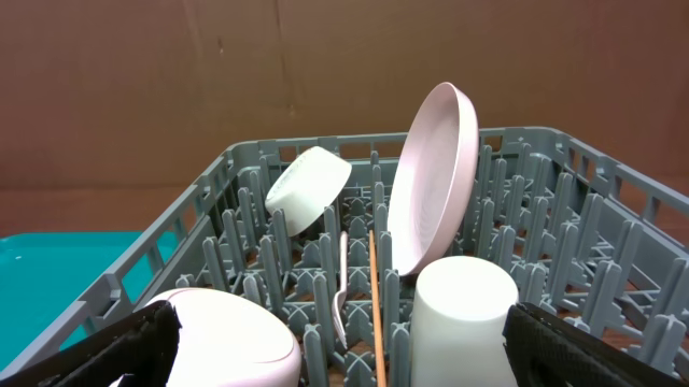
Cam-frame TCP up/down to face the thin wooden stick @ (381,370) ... down
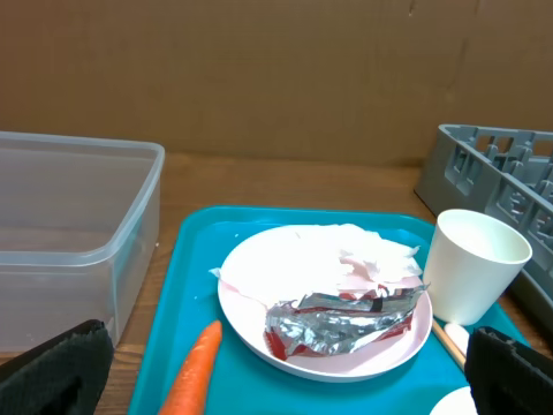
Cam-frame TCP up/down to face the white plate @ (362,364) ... down
